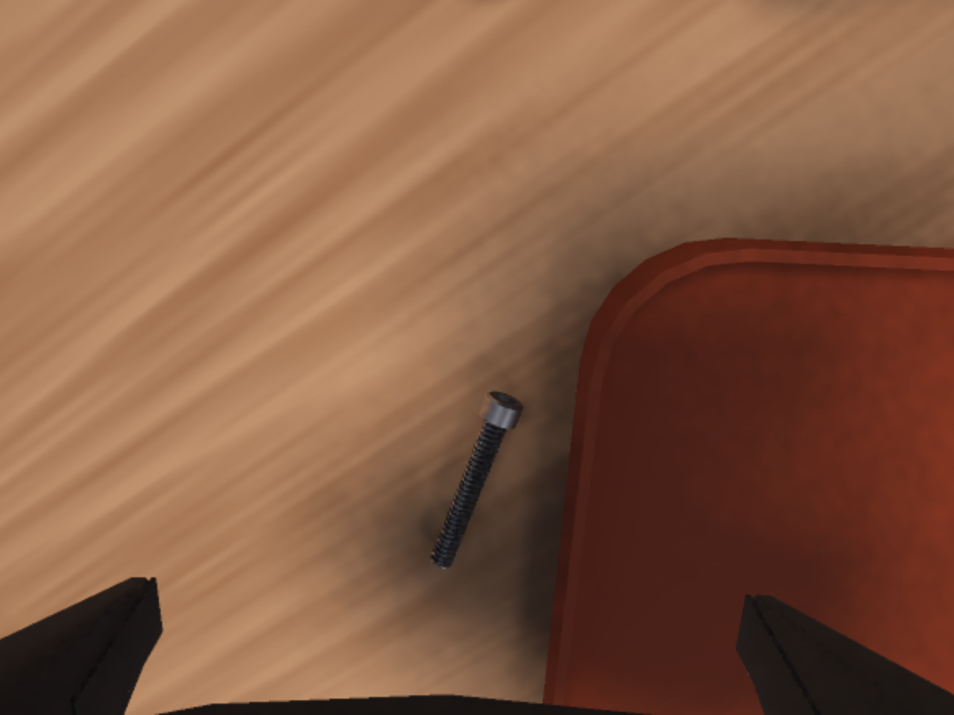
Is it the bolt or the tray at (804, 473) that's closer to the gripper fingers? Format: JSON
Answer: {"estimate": "bolt"}
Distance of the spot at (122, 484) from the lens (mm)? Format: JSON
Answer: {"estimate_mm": 167}
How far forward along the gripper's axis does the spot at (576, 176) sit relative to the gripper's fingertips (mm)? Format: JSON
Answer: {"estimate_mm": 71}
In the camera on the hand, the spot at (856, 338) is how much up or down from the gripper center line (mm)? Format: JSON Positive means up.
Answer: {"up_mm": 15}
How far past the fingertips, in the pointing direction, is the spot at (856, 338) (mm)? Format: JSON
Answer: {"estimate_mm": 69}
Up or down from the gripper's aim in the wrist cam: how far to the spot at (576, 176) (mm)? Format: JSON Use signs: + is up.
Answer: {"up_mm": 45}
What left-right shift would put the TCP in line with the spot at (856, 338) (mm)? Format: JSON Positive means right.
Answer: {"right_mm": 77}
